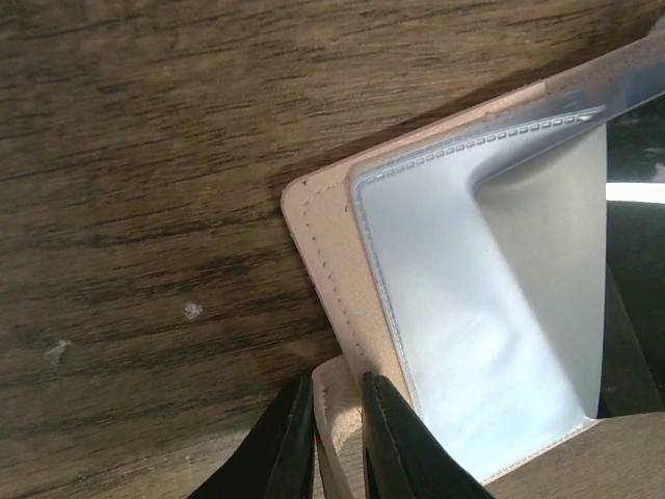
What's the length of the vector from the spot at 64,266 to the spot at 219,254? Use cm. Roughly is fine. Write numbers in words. Three centimetres.
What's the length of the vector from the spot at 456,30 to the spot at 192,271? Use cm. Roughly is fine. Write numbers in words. Seven centimetres.
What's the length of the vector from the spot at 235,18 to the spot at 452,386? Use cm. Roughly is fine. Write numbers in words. Nine centimetres.
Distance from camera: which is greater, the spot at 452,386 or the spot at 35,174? The spot at 452,386.
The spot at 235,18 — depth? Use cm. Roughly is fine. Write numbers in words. Seven centimetres.
